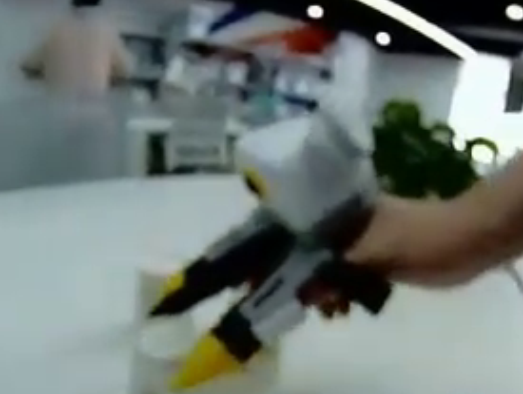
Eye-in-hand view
How much depth separates the plant at x=419, y=154 from the person at x=76, y=40? A rough figure will do.
Taking the plant at x=419, y=154 as the reference, the person at x=76, y=40 is farther away by 136cm.
I'd like to know the distance between the plant at x=419, y=154 and the person at x=76, y=40. A rough figure will do.
distance from the plant at x=419, y=154 to the person at x=76, y=40 is roughly 210cm
Please tell me the depth of pixel x=468, y=90 as seen from the camera. A rough figure will do.
Looking through the camera, pixel x=468, y=90 is about 536cm away.
I want to know how far pixel x=495, y=235 is from the camera. A rough figure will do.
The picture puts pixel x=495, y=235 at a depth of 22cm.
